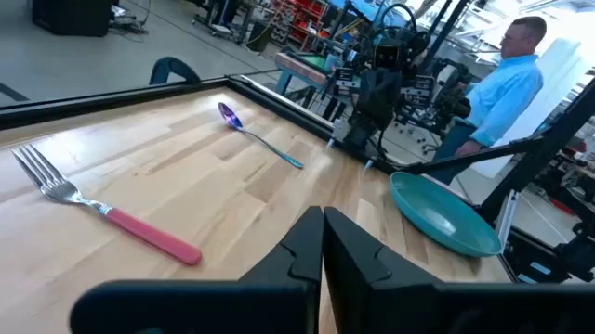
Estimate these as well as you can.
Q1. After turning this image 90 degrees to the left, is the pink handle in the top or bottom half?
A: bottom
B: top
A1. A

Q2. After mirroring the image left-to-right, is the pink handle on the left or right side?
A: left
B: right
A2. B

